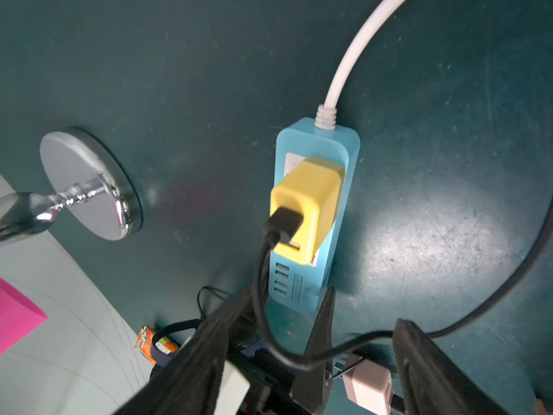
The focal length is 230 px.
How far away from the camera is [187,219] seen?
0.288m

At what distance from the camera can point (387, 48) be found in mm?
126

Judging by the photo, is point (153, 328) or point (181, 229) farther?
point (153, 328)

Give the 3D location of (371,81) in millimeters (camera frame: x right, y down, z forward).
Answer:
(59, -72, 136)

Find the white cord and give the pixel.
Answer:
(346,64)

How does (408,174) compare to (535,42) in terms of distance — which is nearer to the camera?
(535,42)

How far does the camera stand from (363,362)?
23.6 cm

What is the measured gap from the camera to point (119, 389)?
56.4 cm

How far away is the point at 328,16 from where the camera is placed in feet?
0.440

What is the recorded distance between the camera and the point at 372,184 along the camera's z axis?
162 mm

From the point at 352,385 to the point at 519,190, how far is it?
222 mm

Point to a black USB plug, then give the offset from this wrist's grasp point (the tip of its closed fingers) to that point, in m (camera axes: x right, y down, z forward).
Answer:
(284, 221), offset (-0.006, -0.043, 0.019)

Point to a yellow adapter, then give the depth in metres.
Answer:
[307,200], 0.113 metres

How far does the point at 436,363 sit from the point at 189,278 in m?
0.331

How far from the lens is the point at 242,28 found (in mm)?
163

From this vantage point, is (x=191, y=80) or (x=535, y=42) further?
(x=191, y=80)

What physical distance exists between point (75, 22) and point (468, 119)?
0.341 meters

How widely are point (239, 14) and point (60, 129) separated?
27.8 cm

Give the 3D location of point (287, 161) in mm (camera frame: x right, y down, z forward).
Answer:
(8, -28, 149)

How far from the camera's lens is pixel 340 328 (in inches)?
9.63
